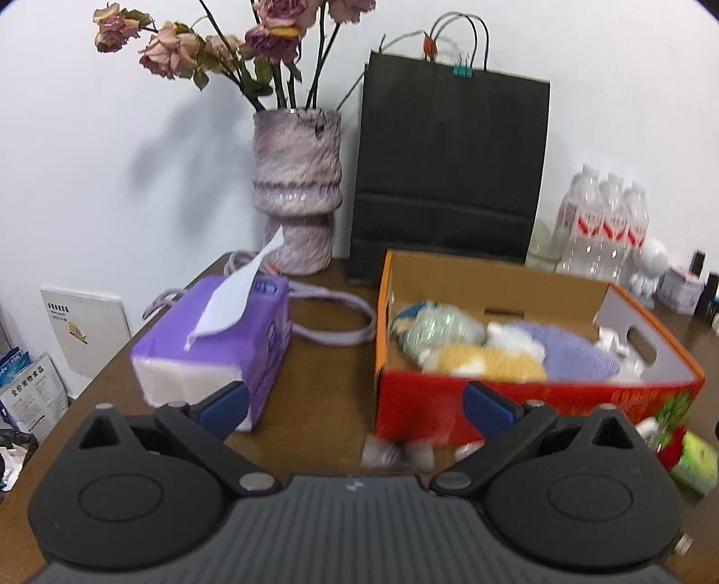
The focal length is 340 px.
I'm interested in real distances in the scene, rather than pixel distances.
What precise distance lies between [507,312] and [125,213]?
76.8 cm

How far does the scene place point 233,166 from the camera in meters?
0.544

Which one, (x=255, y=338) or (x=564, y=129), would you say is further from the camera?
(x=564, y=129)

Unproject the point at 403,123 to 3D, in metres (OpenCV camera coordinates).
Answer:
(0.061, -0.234, 0.394)

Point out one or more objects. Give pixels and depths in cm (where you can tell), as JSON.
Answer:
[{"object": "yellow plush", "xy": [490, 359], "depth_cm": 24.1}, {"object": "purple cord", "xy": [346, 339]}, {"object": "table", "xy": [315, 418], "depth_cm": 26.0}]

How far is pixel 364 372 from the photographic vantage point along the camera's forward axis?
1.032ft

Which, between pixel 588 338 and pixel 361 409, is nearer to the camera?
pixel 361 409

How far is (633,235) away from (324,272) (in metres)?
0.577

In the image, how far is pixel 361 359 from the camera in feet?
1.086

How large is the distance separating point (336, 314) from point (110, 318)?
2.358 feet

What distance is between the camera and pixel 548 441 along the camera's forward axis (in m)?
0.078

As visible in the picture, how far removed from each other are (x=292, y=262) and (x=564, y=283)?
1.288 feet

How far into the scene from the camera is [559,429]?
0.257 ft

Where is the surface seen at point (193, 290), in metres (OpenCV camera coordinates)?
(-0.157, -0.010, 0.297)

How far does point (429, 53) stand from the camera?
14.73 inches

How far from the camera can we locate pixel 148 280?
66.9 cm

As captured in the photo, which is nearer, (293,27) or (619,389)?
(619,389)

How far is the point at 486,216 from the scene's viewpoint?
1.414 feet
